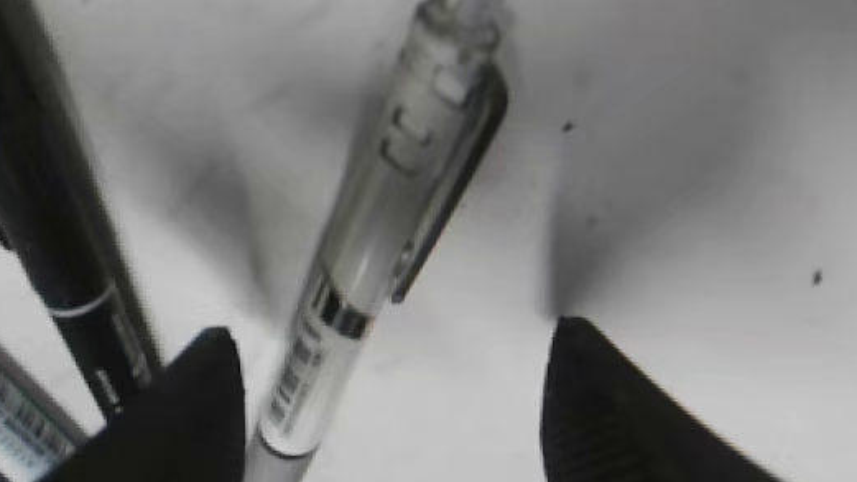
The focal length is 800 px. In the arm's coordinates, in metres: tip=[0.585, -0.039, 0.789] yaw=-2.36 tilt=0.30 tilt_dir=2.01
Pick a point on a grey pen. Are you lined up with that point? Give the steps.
Grey pen: pixel (369, 249)
Where the gripper would land: (404, 312)
Offset right in the image ≈ -0.004 m
Offset up in the image ≈ 0.021 m
Image right, in the arm's axes = (cos(yaw), sin(yaw)) = (cos(-2.36), sin(-2.36)) = (-0.710, -0.704)
Image up, in the arm's axes = (-sin(yaw), cos(yaw)) = (0.704, -0.710)
Move = offset right × image right + offset up × image up = -0.004 × (-0.710, -0.704) + 0.021 × (0.704, -0.710) = (0.018, -0.012) m
Goal = tip + move = (0.585, -0.039) + (0.018, -0.012) = (0.603, -0.051) m
Distance to move = √(0.018² + (-0.012)²) = 0.022 m
Lined up (within 0.02 m)? 0.022 ≥ 0.02, so no
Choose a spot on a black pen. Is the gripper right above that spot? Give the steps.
Black pen: pixel (32, 183)
Where the gripper would land: (404, 312)
Offset right in the image ≈ -0.050 m
Offset up in the image ≈ 0.030 m
Image right, in the arm's axes = (cos(yaw), sin(yaw)) = (cos(-2.36), sin(-2.36)) = (-0.710, -0.704)
Image up, in the arm's axes = (-sin(yaw), cos(yaw)) = (0.704, -0.710)
Move = offset right × image right + offset up × image up = -0.050 × (-0.710, -0.704) + 0.030 × (0.704, -0.710) = (0.057, 0.014) m
Goal = tip + move = (0.585, -0.039) + (0.057, 0.014) = (0.642, -0.025) m
Distance to move = √(0.057² + 0.014²) = 0.059 m
Lined up (within 0.02 m)? 0.059 ≥ 0.02, so no
